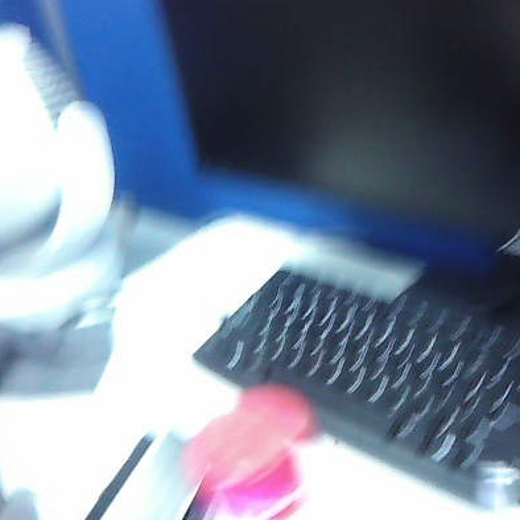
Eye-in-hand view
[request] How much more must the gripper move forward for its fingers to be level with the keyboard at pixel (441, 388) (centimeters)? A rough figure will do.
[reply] 26 centimeters
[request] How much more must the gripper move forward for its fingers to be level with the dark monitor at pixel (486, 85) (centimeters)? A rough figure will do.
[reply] 30 centimeters
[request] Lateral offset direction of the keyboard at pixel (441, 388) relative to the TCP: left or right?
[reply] right
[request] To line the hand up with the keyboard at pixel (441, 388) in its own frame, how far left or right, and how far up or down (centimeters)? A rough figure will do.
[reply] right 9 centimeters, then down 23 centimeters
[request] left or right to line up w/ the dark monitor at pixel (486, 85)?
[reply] right
